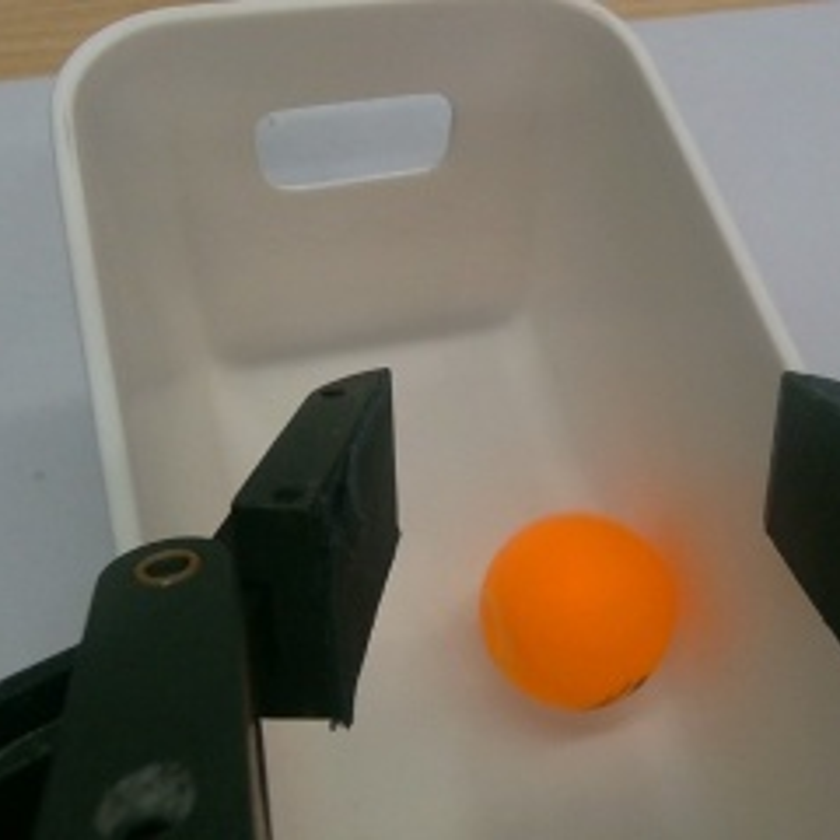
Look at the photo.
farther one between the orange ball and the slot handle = The slot handle.
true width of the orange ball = 1.8 inches.
